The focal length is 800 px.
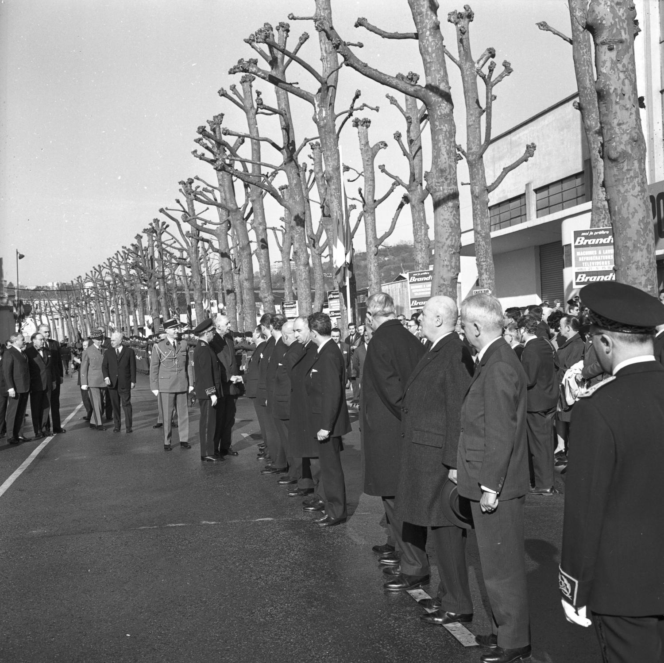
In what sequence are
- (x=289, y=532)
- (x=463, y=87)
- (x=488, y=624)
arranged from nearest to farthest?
1. (x=488, y=624)
2. (x=289, y=532)
3. (x=463, y=87)

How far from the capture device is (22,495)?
31.5 feet

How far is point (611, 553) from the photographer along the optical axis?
2.76 metres

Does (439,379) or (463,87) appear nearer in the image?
(439,379)

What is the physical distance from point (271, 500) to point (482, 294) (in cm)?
497

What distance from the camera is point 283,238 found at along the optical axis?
4581cm

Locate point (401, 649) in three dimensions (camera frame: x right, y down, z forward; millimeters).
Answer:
(391, 1796, 4512)

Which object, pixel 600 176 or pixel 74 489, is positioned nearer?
pixel 74 489

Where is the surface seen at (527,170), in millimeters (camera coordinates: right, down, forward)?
(8316, -6822, 33938)

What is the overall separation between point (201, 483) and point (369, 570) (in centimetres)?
430

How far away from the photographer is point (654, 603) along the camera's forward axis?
2740mm

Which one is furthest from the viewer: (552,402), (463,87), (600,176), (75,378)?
(75,378)

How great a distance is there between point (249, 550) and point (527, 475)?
3.08 metres

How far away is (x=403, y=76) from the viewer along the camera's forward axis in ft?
41.7

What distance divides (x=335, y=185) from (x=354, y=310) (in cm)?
594

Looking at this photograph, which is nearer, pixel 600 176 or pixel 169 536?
pixel 169 536

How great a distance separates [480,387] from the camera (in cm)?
435

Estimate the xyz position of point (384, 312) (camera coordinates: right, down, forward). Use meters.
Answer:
(0.41, -0.15, 6.29)

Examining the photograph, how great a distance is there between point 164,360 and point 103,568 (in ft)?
24.2

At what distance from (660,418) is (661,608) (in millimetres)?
657

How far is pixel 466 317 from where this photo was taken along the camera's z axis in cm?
451

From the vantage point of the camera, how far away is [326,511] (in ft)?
25.1

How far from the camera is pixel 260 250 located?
95.7 ft
